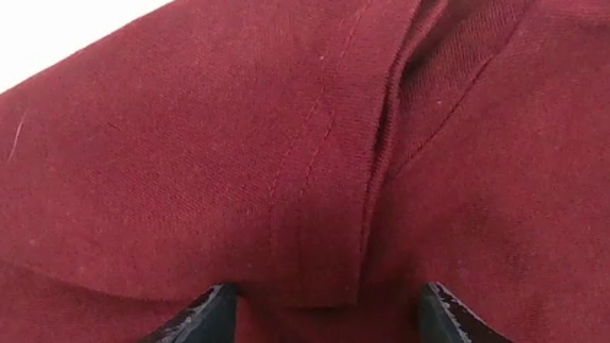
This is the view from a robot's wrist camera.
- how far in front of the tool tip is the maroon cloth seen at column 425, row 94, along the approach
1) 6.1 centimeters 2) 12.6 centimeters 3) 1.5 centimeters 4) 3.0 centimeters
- 4
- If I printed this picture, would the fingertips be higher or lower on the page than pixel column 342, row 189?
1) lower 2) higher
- 1
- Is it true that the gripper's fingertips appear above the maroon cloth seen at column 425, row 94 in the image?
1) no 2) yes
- 1
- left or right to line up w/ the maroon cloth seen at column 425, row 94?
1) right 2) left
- 1
